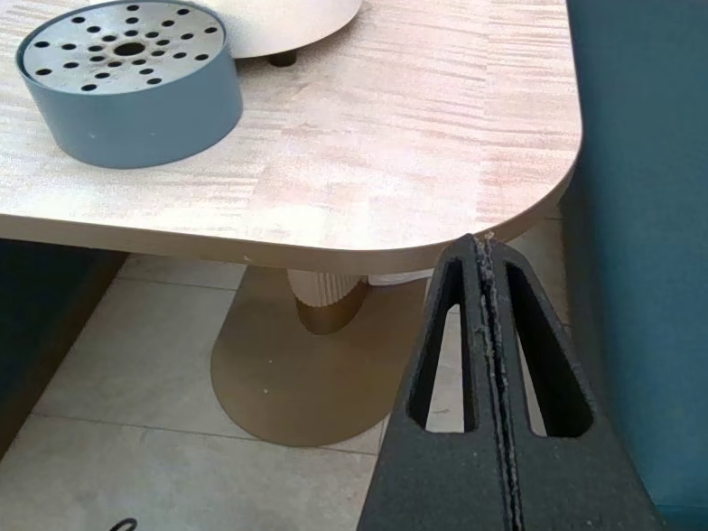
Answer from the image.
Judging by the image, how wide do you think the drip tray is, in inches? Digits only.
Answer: 4.5
